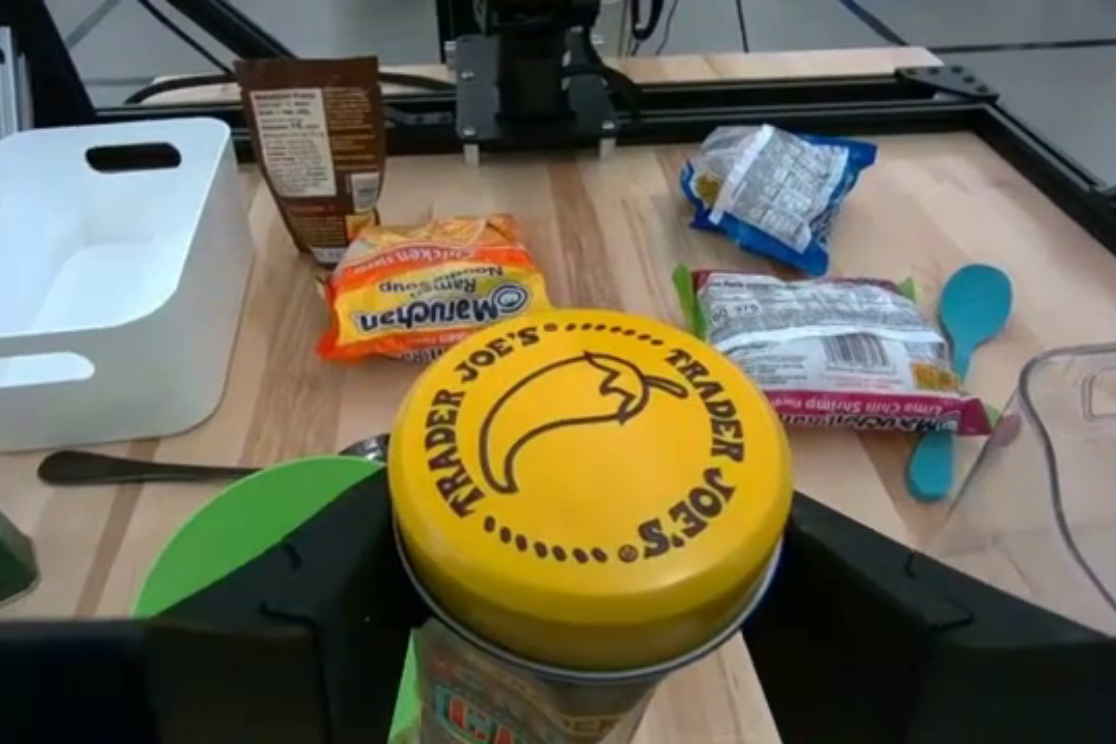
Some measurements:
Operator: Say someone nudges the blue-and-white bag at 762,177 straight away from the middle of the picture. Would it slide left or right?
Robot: Right
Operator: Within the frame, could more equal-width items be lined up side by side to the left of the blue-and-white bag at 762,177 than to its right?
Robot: Yes
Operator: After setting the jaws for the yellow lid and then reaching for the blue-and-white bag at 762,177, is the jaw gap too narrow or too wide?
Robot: Too narrow
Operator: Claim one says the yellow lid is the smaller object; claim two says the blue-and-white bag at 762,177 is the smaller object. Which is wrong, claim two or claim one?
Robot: Claim two
